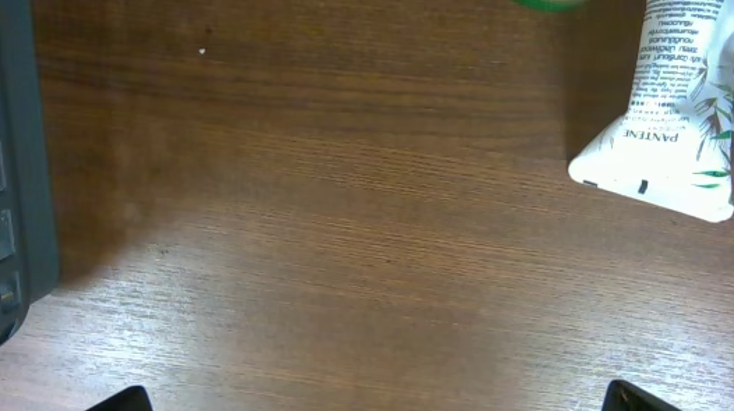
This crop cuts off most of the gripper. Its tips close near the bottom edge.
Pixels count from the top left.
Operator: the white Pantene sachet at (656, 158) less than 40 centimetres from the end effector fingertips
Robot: Yes
